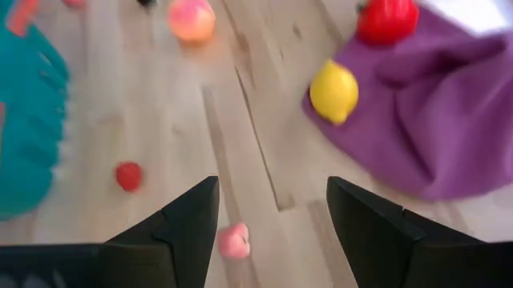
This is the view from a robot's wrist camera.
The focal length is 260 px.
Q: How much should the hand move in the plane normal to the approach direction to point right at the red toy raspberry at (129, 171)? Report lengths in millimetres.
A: left by 127, down by 54
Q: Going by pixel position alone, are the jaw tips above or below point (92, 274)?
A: above
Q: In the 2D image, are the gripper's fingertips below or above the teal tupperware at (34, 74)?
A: below
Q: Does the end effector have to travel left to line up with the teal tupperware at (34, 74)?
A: yes
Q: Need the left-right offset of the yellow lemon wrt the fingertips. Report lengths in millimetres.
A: right by 62
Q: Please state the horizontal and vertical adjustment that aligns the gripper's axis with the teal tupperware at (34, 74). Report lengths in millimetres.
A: left by 210, up by 30
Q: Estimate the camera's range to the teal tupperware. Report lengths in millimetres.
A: 234
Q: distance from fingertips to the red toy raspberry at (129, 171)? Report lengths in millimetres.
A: 182
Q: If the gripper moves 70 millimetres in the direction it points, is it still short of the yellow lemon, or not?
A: yes
